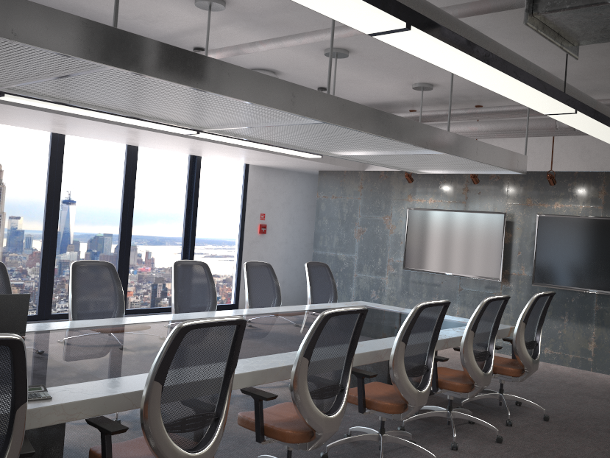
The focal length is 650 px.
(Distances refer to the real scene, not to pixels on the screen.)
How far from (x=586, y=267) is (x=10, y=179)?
7396 mm

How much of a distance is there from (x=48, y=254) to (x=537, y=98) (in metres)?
7.04

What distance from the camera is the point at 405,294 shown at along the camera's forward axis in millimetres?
10097

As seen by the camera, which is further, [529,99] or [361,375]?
[361,375]

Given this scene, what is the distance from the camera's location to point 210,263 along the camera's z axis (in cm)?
1087

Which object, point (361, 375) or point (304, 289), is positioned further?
point (304, 289)

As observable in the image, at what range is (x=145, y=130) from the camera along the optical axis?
761 centimetres

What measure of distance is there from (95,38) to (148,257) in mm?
7188

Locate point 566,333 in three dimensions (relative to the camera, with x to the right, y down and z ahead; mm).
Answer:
(3395, 1363, 8419)

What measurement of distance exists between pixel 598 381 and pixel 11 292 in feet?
21.0

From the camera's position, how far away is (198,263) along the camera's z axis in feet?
21.0

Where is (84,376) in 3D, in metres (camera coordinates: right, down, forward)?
(-1.11, 0.75, 3.36)

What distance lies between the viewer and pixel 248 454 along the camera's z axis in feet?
14.8

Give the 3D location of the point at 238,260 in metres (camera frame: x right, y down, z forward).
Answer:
(-1.14, 0.54, 11.31)

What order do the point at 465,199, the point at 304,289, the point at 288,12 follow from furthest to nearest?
1. the point at 304,289
2. the point at 465,199
3. the point at 288,12

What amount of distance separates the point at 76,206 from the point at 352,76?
4.29 m

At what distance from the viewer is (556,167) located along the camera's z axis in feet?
28.2

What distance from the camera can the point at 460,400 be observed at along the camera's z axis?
6341mm

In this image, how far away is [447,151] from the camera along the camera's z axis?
5.59 metres

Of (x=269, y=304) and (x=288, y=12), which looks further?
(x=269, y=304)

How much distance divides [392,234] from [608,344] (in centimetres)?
354

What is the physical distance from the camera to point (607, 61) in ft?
20.0

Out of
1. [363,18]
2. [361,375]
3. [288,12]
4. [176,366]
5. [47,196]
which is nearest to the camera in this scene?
[363,18]
